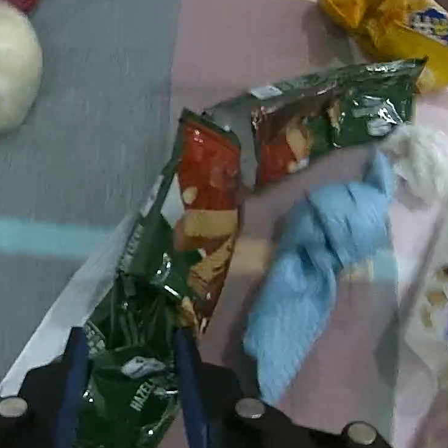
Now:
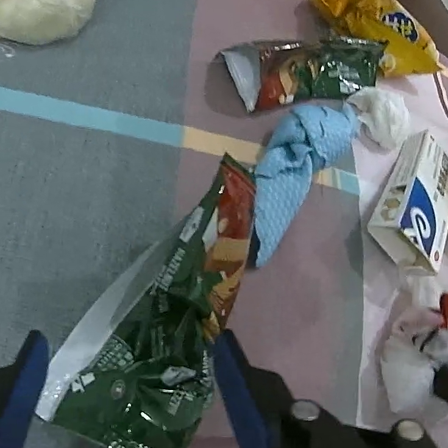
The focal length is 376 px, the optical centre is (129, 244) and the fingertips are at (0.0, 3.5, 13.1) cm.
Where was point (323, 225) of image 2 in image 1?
[350, 337]
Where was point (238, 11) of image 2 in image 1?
[230, 36]
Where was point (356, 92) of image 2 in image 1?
[390, 132]
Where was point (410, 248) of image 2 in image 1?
out of view
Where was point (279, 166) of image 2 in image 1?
[292, 290]
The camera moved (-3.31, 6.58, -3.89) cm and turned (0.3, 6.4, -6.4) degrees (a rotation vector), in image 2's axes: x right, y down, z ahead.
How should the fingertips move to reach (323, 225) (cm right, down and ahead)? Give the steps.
Same point in image 1: (350, 337)
Lens distortion: too large to triangulate
Depth: about 20.0 cm
Right of the camera: about 11.4 cm
Down from the camera: about -1.2 cm
Offset = (right, down, depth) - fingertips = (11.4, -1.2, 20.0) - (0.0, 3.5, 13.1) = (11.4, -4.7, 6.9) cm
If I closed now, would that point be between the fingertips? no
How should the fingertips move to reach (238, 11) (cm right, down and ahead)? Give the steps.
Same point in image 1: (230, 36)
Lens distortion: too large to triangulate
Depth: about 25.0 cm
Right of the camera: about 8.8 cm
Down from the camera: about -18.7 cm
Offset = (right, down, depth) - fingertips = (8.8, -18.7, 25.0) - (0.0, 3.5, 13.1) = (8.8, -22.2, 11.9) cm
If I closed now, would that point be between the fingertips? no
